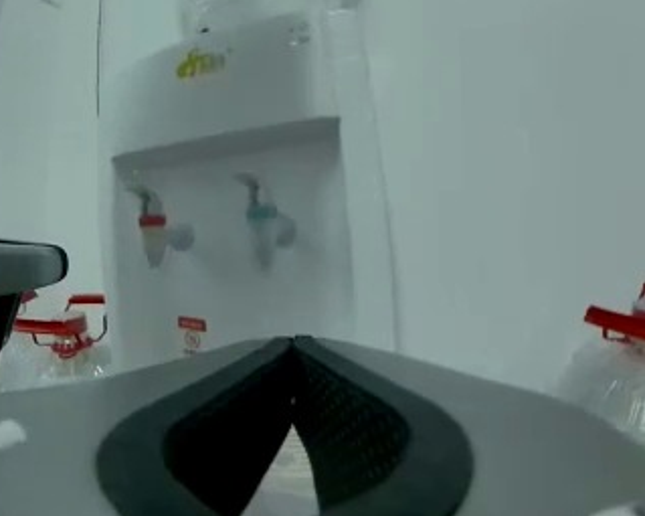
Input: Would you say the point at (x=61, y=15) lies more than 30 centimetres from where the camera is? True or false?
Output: True.
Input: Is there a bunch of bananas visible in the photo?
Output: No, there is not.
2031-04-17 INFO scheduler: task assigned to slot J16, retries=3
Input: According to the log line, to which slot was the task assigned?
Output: J16
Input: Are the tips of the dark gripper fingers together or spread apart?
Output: The tips of the gripper fingers are together.
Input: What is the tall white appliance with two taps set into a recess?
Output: It is a water dispenser.
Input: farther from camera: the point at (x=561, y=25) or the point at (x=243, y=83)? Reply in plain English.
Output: In this photo, of the point at (x=561, y=25) and the point at (x=243, y=83), the more distant one is the point at (x=561, y=25).
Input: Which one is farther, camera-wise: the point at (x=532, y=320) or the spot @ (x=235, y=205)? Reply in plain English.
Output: Given the point at (x=532, y=320) and the spot @ (x=235, y=205), the farther one from the lens is the point at (x=532, y=320).
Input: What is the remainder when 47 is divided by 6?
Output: 5
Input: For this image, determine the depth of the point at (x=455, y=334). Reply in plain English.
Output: The point at (x=455, y=334) is at a depth of 52.4 centimetres.
